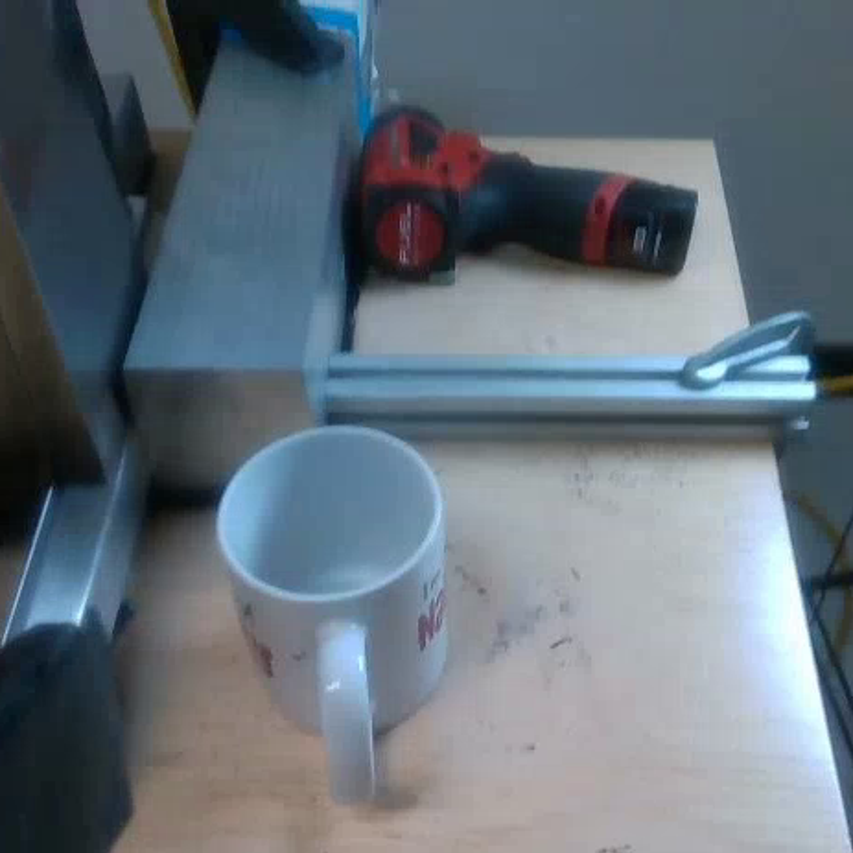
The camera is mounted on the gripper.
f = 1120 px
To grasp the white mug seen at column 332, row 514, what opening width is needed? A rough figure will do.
roughly 3 in

